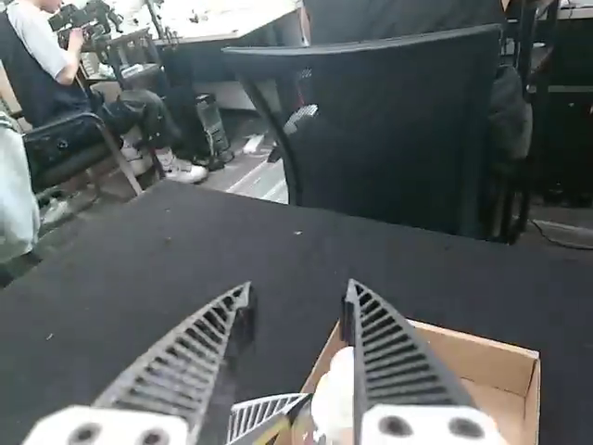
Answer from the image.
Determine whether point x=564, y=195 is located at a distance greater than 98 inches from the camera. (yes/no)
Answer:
No.
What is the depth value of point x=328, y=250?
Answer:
48 centimetres, roughly.
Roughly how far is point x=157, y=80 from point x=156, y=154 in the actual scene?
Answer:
The distance is about 37 centimetres.
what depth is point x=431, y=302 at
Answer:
I'd say 40 centimetres.
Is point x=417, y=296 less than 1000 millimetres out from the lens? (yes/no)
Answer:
Yes.
